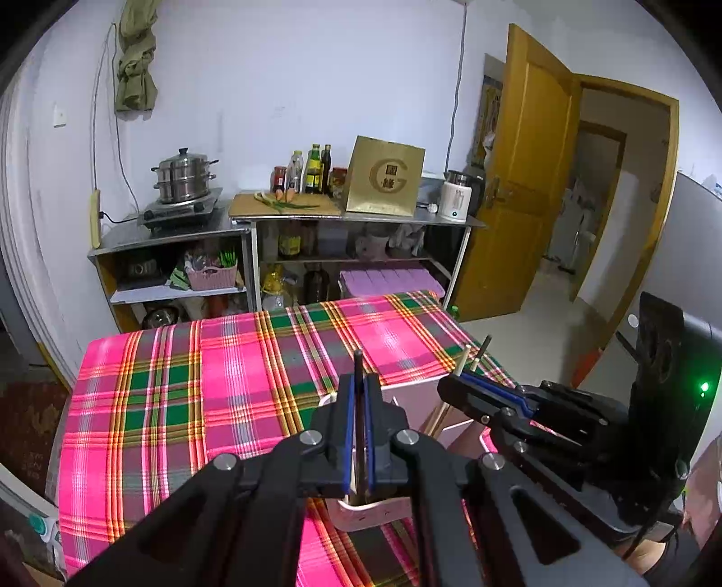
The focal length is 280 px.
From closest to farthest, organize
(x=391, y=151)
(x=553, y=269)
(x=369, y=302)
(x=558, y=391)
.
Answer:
(x=558, y=391) → (x=369, y=302) → (x=391, y=151) → (x=553, y=269)

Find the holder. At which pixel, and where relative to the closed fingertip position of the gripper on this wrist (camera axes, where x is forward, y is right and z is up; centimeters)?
[374, 519], offset (10.0, 1.9, -18.4)

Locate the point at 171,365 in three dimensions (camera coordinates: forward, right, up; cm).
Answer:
(38.1, -30.8, -9.1)

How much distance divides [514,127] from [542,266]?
8.073 ft

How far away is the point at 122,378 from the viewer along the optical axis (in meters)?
0.333

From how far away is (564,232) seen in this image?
9.479 feet

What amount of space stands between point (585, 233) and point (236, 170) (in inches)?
166.67

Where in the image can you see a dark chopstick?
(357, 366)

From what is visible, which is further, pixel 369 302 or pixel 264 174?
pixel 264 174

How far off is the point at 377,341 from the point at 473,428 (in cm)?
28.3

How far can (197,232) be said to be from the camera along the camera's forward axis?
0.866 metres

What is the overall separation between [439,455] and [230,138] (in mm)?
1492

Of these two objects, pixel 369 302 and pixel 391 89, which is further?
pixel 391 89

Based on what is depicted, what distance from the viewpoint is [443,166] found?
4.913 feet

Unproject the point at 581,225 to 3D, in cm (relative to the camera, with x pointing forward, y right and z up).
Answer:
(289.8, 325.9, 122.0)

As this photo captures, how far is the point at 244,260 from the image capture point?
1.015 metres

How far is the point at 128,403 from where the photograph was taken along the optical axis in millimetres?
300

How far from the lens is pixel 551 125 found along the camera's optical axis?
1.087 meters

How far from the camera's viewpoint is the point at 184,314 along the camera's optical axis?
49.65 inches
